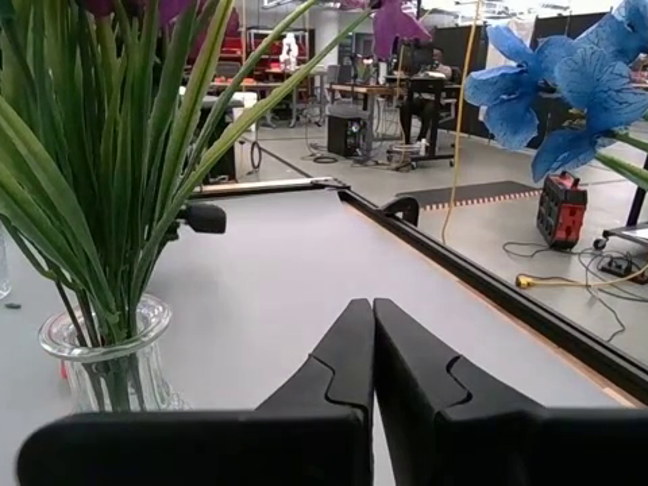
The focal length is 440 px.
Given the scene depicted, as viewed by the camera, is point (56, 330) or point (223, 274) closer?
point (56, 330)

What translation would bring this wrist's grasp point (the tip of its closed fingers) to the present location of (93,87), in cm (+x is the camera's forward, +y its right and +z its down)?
(3.6, -8.8, -7.1)

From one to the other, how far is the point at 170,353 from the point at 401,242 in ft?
1.193

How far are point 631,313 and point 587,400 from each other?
2.324 m

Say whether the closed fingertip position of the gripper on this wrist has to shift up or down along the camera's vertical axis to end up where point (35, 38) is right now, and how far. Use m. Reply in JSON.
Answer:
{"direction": "up", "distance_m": 0.080}

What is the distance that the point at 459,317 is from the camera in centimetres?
44.9

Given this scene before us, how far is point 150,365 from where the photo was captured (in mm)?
193

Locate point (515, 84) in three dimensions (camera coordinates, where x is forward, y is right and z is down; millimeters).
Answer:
(96, 42, -35)

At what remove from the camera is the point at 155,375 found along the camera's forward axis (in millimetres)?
199

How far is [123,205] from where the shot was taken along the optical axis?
0.523 feet

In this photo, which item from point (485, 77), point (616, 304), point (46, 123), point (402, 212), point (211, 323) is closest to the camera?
point (485, 77)

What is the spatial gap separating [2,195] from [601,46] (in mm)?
165

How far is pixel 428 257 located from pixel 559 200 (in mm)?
2765

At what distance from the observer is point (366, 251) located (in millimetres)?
597

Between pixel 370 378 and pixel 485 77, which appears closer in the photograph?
pixel 370 378

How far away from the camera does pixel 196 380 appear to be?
1.145 ft

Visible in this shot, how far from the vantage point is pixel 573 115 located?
0.095 meters

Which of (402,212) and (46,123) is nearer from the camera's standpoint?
(46,123)

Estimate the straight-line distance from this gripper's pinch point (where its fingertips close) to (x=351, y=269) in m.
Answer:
0.439

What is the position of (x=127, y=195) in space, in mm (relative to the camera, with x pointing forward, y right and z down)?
(159, -71, -17)

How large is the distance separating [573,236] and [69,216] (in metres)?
3.301

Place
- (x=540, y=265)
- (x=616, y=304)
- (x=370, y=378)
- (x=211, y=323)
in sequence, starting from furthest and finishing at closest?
(x=540, y=265), (x=616, y=304), (x=211, y=323), (x=370, y=378)

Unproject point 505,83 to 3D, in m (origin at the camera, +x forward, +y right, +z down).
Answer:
(0.096, 0.040, -0.035)

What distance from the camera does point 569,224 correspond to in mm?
2897

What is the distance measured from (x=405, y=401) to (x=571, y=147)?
0.069 m

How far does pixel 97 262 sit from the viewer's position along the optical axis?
156 mm

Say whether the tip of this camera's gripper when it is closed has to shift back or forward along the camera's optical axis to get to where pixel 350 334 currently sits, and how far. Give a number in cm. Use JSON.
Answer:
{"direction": "back", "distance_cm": 2.6}
